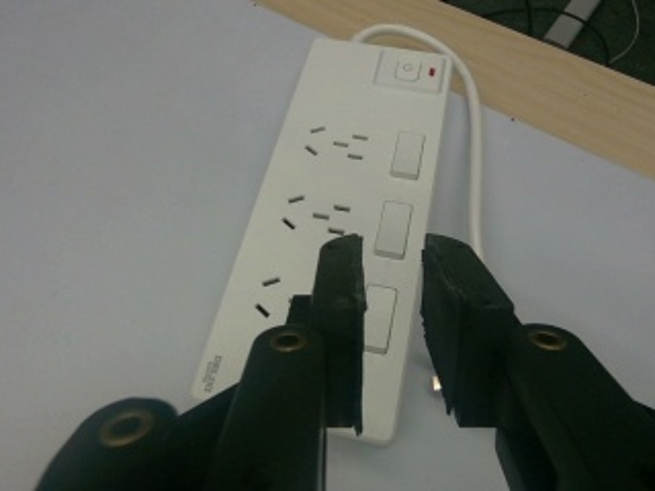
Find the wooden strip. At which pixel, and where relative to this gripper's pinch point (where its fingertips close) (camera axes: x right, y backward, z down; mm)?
(615, 113), offset (167, -158, -92)

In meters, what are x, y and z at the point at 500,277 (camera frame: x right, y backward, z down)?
(0.087, -0.217, 0.016)

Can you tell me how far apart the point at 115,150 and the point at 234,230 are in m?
0.094

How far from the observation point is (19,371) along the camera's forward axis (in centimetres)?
21.5

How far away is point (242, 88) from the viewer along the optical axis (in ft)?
0.933

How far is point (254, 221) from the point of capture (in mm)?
214

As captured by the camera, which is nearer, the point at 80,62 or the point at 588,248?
the point at 588,248

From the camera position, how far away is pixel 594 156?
0.796 feet

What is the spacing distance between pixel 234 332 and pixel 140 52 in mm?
219

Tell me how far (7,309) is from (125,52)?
181 mm

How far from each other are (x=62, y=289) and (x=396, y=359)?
17.2 centimetres

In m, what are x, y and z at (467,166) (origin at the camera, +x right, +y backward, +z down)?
(0.080, -0.248, -0.045)

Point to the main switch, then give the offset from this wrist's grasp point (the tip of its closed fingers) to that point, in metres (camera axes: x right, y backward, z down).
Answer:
(412, 70), offset (0.033, -0.135, -0.107)

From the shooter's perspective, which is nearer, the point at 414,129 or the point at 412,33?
the point at 414,129

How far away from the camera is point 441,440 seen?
18.7cm

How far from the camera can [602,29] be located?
1.053 m

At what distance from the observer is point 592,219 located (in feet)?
0.745

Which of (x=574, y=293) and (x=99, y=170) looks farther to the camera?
(x=99, y=170)

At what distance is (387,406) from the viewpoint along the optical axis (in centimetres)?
17.2
